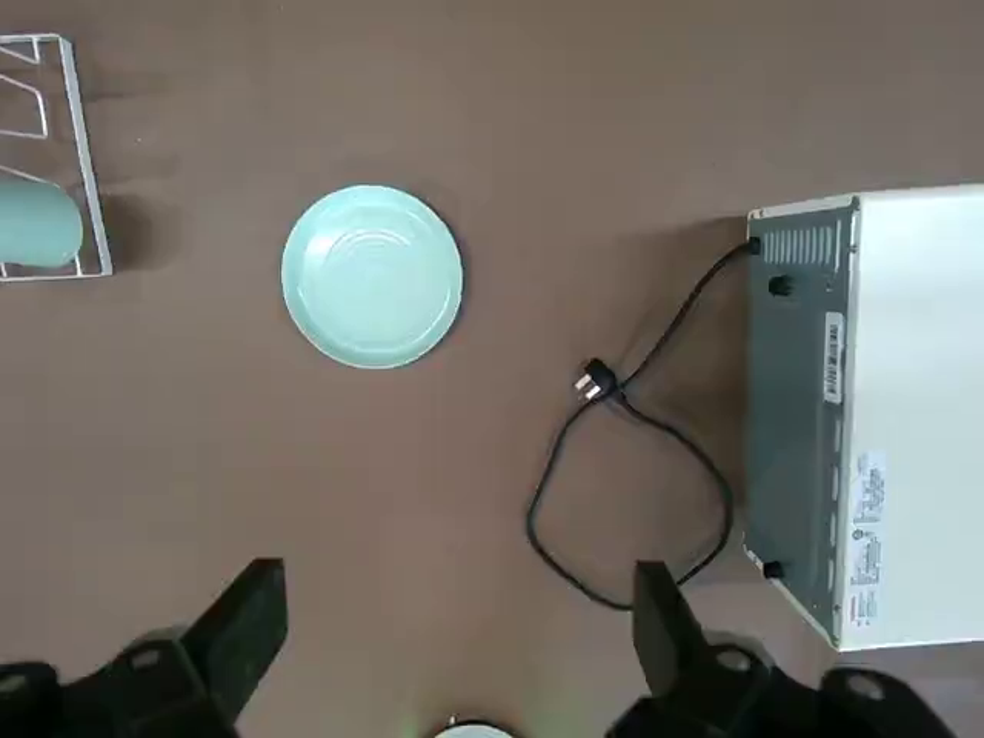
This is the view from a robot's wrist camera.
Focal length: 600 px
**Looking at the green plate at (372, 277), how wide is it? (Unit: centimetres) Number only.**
18.7

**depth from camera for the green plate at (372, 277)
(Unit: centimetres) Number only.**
62.0

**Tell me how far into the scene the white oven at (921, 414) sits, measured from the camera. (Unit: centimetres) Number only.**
43.9

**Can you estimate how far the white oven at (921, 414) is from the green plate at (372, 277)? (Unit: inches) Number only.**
19.6

